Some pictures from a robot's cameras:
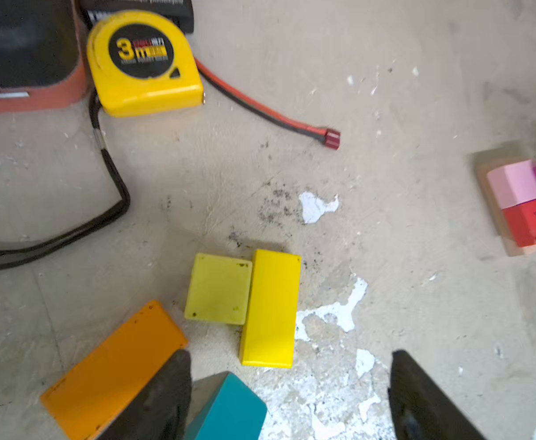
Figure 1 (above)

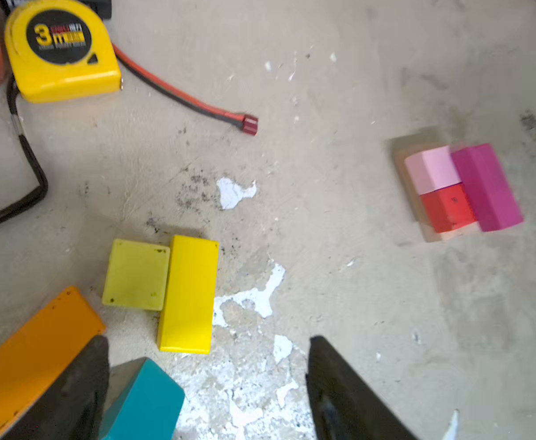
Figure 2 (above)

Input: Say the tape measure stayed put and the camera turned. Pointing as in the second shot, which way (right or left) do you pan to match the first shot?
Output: left
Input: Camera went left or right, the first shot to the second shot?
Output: right
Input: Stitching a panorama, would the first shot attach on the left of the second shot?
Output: yes
